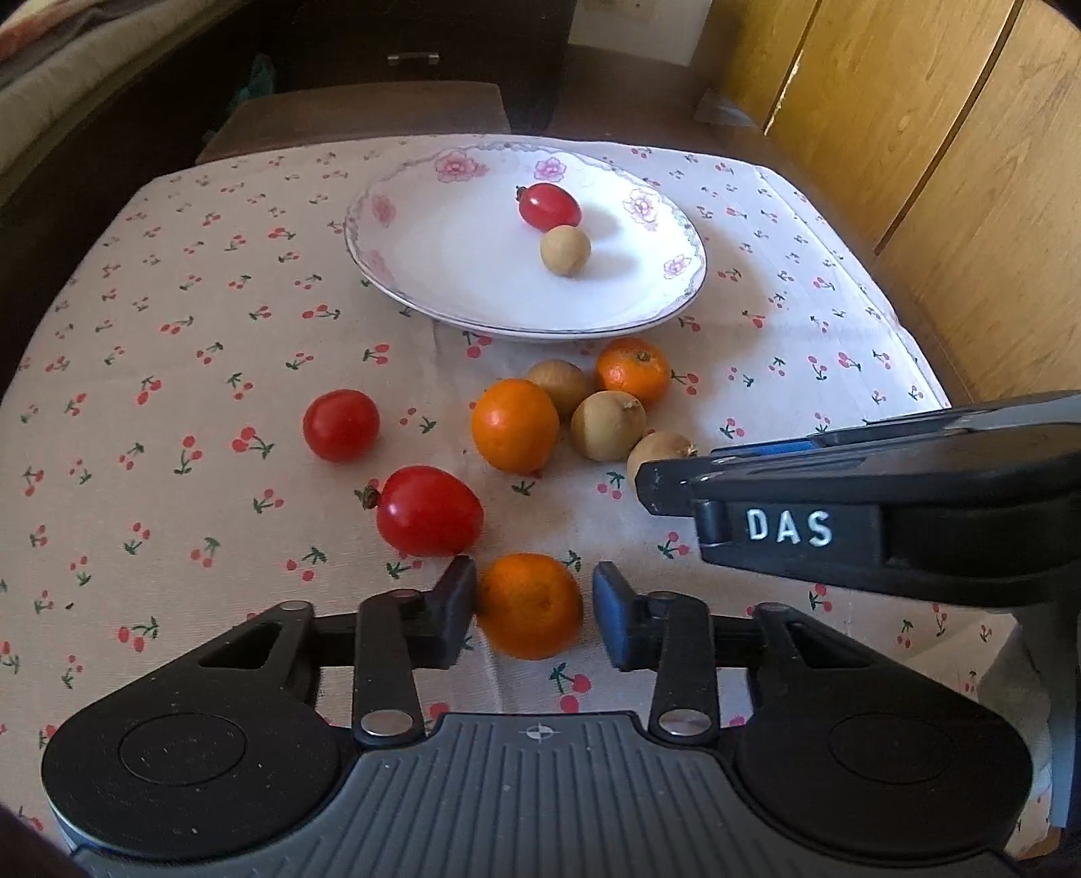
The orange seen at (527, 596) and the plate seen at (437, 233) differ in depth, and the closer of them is the orange.
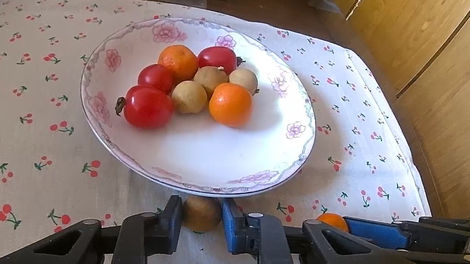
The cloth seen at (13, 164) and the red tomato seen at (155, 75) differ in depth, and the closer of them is the cloth.
